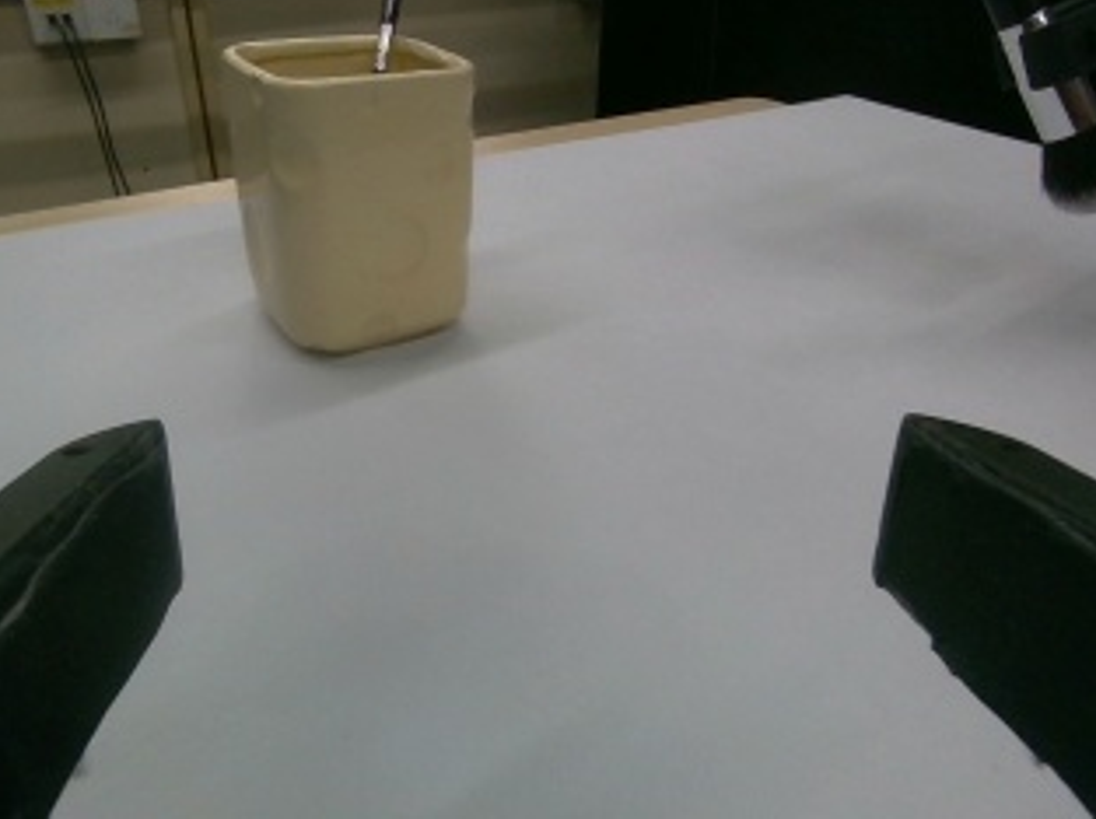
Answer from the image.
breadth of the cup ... 9 cm.
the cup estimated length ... 14 cm.
